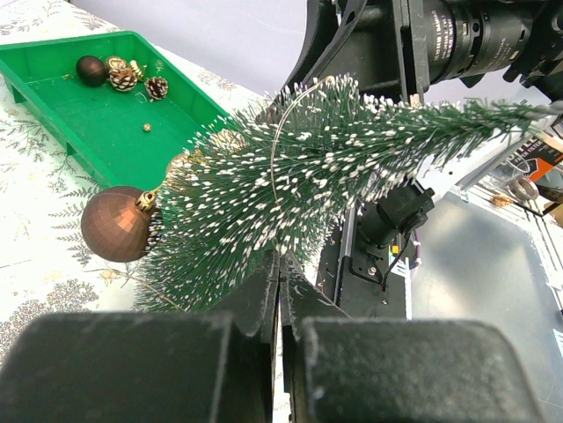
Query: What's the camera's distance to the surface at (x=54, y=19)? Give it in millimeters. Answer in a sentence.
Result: The distance between the lens and the surface at (x=54, y=19) is 670 millimetres.
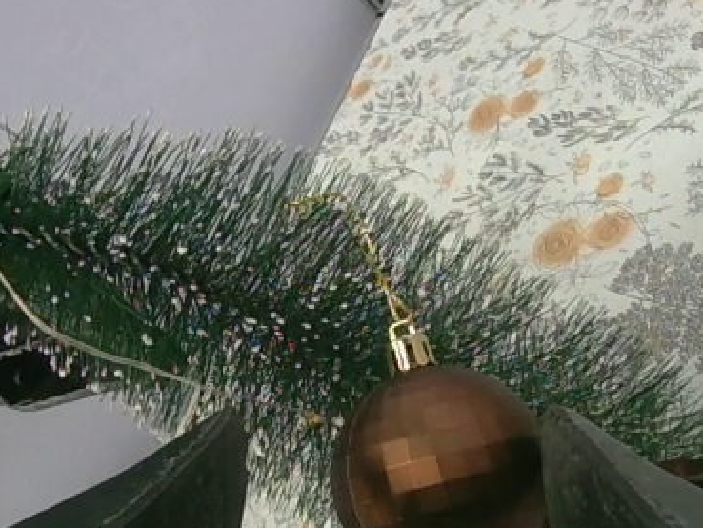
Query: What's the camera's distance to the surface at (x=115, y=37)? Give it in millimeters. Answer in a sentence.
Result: The distance between the lens and the surface at (x=115, y=37) is 804 millimetres.
